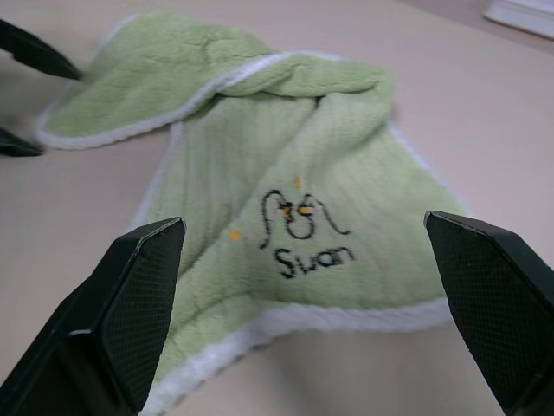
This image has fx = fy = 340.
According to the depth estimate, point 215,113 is 25 centimeters from the camera.
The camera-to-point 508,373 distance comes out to 7 centimeters.
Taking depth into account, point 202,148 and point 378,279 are 14 centimeters apart.
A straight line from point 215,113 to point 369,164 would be 11 centimeters long.
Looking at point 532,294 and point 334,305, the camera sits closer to point 532,294.
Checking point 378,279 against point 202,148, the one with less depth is point 378,279.
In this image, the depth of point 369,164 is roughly 21 centimeters.
